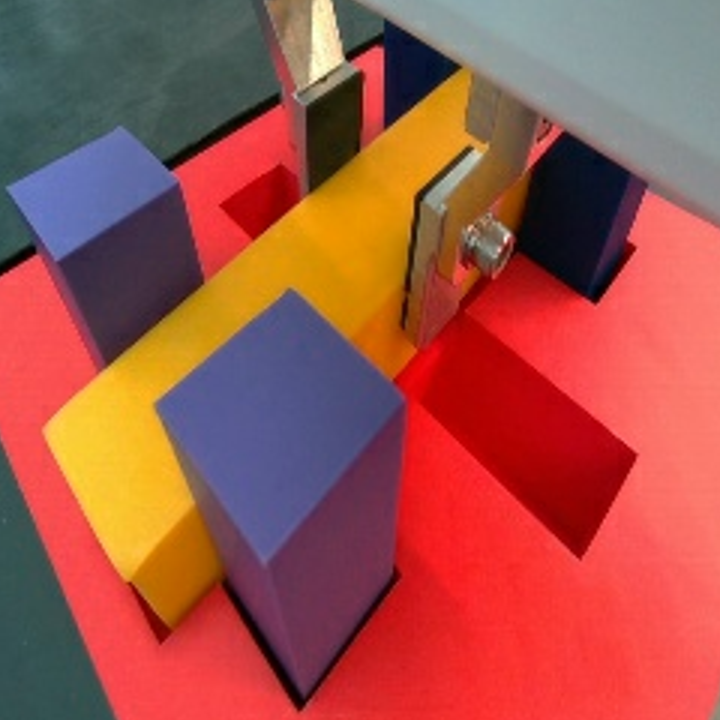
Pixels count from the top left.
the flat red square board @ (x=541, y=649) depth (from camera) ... 110 mm.
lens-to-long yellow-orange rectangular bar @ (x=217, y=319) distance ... 117 mm.
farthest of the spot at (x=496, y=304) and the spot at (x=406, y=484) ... The spot at (x=496, y=304).
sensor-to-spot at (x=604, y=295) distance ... 167 mm.
